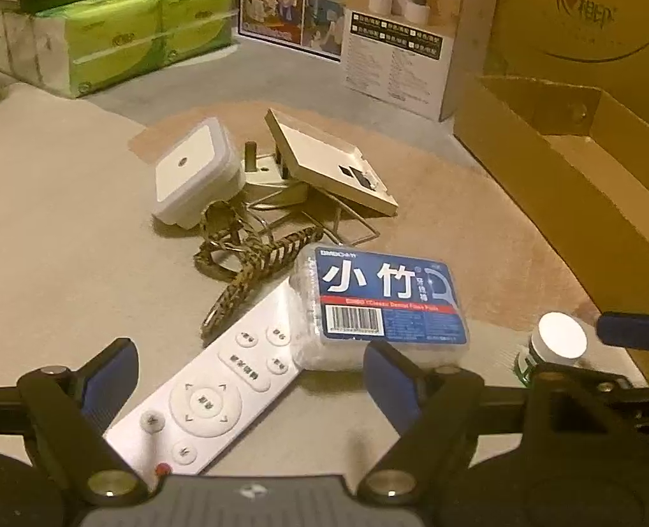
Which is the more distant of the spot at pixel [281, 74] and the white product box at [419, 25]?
spot at pixel [281, 74]
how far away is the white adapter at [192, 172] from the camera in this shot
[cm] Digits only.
27.5
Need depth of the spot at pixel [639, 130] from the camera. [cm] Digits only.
42.5
